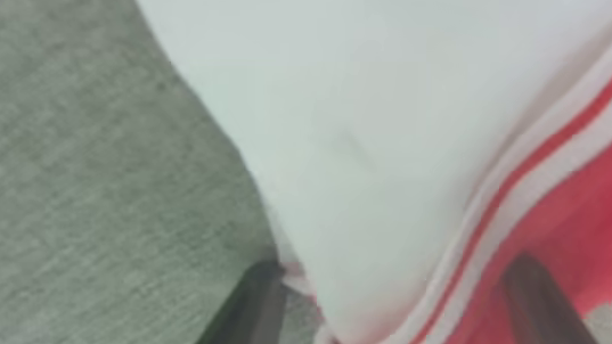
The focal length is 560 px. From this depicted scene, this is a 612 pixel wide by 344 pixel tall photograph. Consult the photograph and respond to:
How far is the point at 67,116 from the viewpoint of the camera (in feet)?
0.292

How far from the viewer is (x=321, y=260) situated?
0.321ft

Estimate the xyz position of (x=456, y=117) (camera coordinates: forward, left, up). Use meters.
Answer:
(0.084, -0.023, 0.008)

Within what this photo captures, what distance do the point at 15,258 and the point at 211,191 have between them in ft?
0.112

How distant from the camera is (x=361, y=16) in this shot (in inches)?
3.16

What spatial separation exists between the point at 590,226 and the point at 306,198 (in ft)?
0.160

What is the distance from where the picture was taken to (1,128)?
0.091 metres

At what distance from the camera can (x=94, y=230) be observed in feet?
0.314

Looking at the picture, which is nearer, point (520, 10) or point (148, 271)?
point (520, 10)

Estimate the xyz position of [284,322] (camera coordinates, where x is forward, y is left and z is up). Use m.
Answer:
(0.103, 0.004, -0.028)

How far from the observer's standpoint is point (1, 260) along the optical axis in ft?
0.326

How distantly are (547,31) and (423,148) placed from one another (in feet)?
0.082

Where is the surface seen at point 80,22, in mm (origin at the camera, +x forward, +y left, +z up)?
(84, 29, 20)

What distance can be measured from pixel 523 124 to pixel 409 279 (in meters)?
0.034

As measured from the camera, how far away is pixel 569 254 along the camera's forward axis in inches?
3.63

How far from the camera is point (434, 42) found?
8.1 centimetres

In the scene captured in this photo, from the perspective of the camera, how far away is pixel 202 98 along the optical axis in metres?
0.085

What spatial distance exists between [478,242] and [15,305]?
7.8 centimetres
